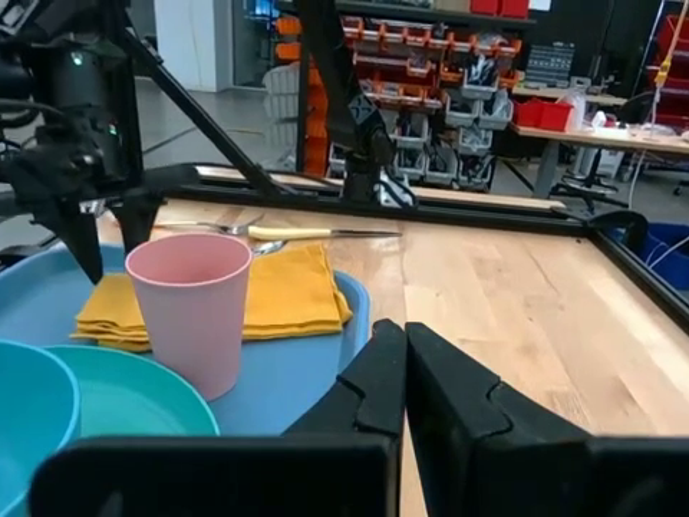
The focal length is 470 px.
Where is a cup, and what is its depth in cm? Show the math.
Location: (188, 267)
Endpoints: (177, 370), (192, 234)
Apparent size = √((192 − 177)² + (370 − 234)²) = 137 px
Physical size ≈ 10.3 cm
Distance from the camera = focal length × physical size / apparent size = 470 × 10.3 / 137 = 35.3 cm
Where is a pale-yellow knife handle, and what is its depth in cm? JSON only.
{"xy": [264, 234], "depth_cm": 62.7}
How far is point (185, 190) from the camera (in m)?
0.743
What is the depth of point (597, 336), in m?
0.480
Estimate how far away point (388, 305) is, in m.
0.508
